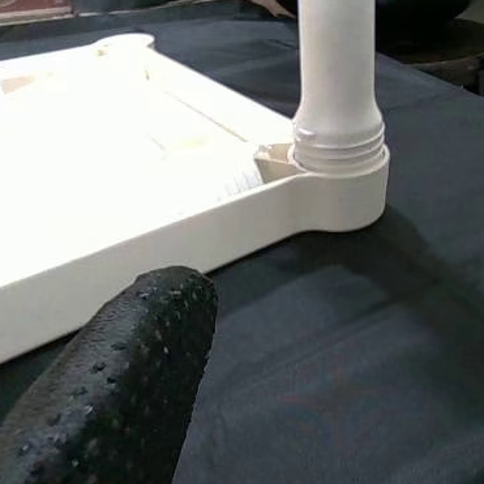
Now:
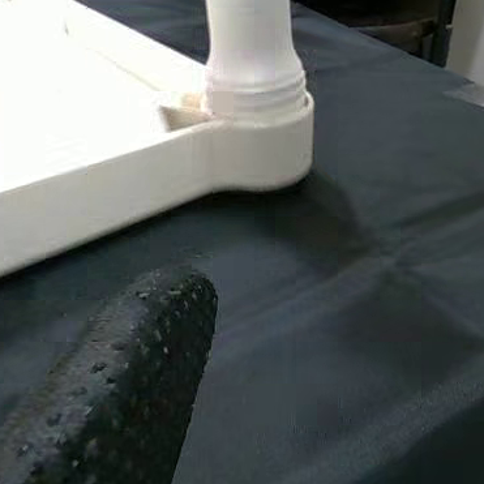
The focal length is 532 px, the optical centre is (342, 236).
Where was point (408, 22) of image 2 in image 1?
[465, 57]
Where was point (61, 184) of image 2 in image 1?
[169, 228]
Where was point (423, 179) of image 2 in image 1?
out of view
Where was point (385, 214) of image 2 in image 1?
[452, 251]
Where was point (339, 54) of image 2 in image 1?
[401, 93]
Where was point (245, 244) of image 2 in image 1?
[324, 280]
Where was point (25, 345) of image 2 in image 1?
hidden
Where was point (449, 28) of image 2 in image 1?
out of view
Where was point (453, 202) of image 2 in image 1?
out of view
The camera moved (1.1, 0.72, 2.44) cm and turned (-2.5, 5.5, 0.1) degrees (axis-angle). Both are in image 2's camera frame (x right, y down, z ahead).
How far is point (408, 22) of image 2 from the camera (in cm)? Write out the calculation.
Match in image 1: (465, 57)
Lens distortion: small
With the camera's turn undone = (465, 57) rotated by (2.5, -5.5, -0.1) degrees = (413, 34)
Shift in y = 34 - 22 = 12 px
Pixels from centre = 34 - 236 = -202 px
Depth = (focal length * move down - pixels from centre * move ahead) / shift = (532 * 0.72 - (-202) * 2.44) / 12 = (383.04 - (-492.88)) / 12 = 875.92 / 12 = 73.0 cm
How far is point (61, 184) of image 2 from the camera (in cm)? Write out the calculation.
Match in image 1: (169, 228)
Lens distortion: small
With the camera's turn undone = (169, 228) rotated by (2.5, -5.5, -0.1) degrees = (110, 204)
Shift in x = 110 - 61 = 49 px
Pixels from centre = 110 - 342 = -232 px
Depth = (focal length * move right - pixels from centre * move ahead) / shift = (532 * 1.1 - (-232) * 2.44) / 49 = (585.2 - (-566.08)) / 49 = 1151.28 / 49 = 23.5 cm
